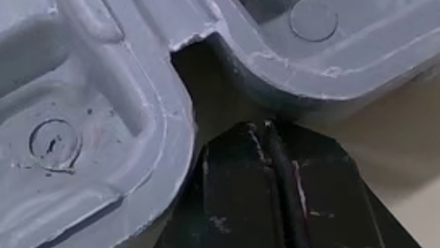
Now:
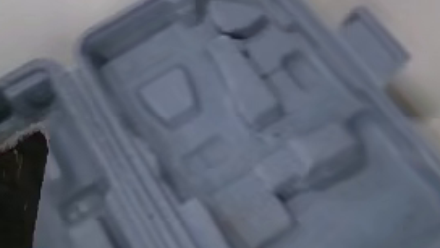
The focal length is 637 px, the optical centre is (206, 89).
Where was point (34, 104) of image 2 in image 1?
out of view
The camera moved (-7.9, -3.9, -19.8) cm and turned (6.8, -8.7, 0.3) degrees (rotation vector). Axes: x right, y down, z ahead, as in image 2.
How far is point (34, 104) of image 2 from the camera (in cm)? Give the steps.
Same point in image 1: out of view, so can't triangulate
Estimated depth ~ 34.6 cm
